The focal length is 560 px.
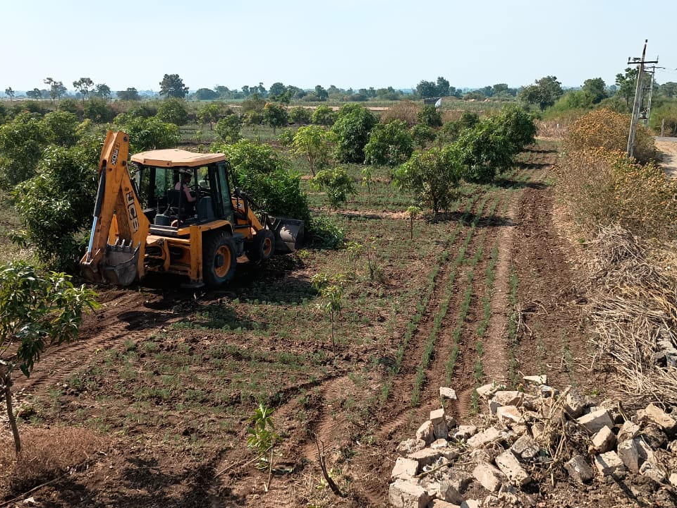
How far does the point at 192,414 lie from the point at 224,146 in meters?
11.2

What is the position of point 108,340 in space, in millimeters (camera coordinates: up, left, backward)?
(-1443, 3817, -9657)

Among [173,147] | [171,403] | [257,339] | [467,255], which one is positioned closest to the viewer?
[171,403]

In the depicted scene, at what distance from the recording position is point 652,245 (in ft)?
38.8

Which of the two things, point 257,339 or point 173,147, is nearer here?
point 257,339

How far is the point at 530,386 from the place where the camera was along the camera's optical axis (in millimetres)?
7782

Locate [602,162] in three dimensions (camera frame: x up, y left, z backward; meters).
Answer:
(2.62, -7.57, -15.59)

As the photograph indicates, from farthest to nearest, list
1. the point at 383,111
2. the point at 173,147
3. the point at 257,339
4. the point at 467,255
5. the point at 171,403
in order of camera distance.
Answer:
the point at 383,111 > the point at 173,147 > the point at 467,255 > the point at 257,339 > the point at 171,403

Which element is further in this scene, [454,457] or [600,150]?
[600,150]

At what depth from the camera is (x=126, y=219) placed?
1024 cm

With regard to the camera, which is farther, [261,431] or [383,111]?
[383,111]

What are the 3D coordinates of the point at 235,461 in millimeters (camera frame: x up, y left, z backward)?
(-2423, 1201, -6667)

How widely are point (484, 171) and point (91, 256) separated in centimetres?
2085

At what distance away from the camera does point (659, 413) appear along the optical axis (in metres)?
6.69

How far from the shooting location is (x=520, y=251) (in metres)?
15.5

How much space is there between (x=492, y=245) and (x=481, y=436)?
1009 centimetres

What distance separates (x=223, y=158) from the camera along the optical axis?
11.9m

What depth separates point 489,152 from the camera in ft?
86.8

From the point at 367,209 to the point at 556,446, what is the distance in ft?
49.9

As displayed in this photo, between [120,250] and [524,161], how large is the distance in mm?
29201

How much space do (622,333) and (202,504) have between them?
7104mm

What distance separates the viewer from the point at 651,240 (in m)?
11.7

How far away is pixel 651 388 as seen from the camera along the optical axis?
291 inches
